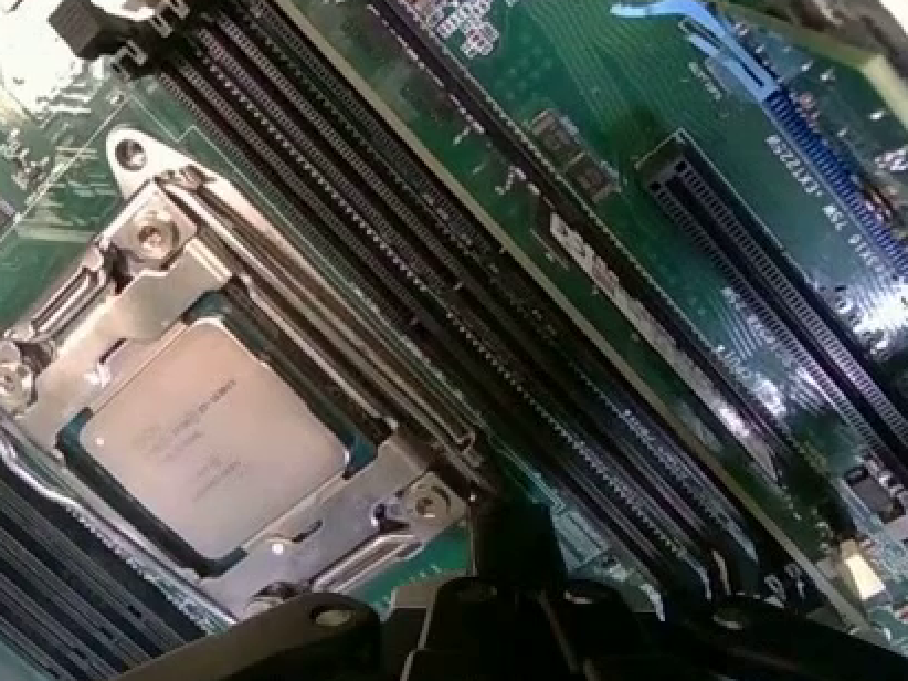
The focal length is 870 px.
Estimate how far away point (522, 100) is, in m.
0.139
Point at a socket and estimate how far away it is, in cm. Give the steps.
Pixel: (213, 423)
Edge pixels: (68, 271), (396, 561)
Size in the image = sqrt((396 - 68)^2 + (561 - 271)^2) = 438 px
Actual size: about 8.2 cm
Depth = focal length * actual size / size in the image = 870 * 8.2 / 438 = 16.3 cm
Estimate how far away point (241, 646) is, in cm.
9.2
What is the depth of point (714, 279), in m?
0.144
